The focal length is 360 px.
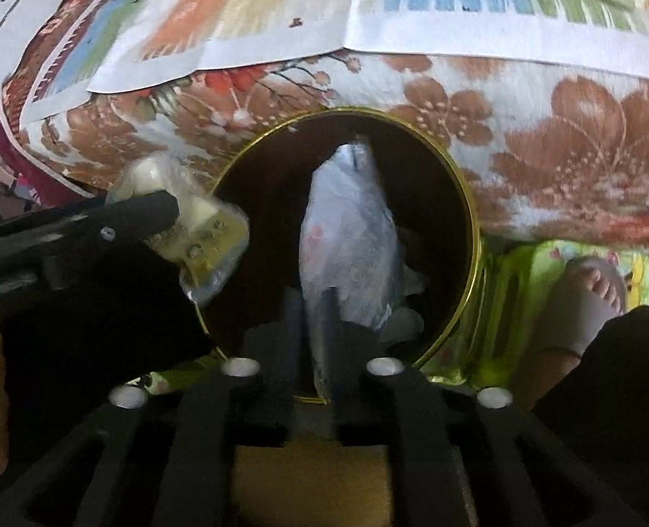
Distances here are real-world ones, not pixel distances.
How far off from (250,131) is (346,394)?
31.6 cm

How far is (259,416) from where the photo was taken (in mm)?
73

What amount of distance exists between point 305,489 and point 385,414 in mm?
240

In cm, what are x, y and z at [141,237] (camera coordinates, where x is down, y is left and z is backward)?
(-0.9, 7.8, -13.8)

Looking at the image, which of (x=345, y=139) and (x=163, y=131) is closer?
(x=345, y=139)

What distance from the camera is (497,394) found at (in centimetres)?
7.2

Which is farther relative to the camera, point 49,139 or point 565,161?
point 49,139

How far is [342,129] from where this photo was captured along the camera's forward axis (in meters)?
0.31

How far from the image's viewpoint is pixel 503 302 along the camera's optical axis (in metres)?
0.51

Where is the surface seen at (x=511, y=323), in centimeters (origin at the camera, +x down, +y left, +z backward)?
(9.5, -27.3, -47.4)

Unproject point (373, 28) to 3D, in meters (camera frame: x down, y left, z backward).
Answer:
(-0.175, -0.039, -0.227)

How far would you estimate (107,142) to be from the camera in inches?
17.43

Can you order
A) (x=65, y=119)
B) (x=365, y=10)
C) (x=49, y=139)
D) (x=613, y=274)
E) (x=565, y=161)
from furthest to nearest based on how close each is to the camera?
(x=49, y=139) → (x=65, y=119) → (x=613, y=274) → (x=565, y=161) → (x=365, y=10)

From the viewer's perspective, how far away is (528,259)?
0.46m

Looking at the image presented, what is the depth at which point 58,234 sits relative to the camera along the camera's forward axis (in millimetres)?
88

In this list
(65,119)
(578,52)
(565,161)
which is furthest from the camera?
(65,119)

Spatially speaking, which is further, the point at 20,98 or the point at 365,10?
the point at 20,98

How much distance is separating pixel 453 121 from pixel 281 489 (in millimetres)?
335

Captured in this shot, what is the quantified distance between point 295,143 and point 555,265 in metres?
0.38

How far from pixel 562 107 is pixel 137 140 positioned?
0.50m

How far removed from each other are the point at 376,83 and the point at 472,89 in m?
0.08

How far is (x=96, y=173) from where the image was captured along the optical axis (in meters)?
0.57

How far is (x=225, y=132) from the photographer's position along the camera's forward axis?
356mm
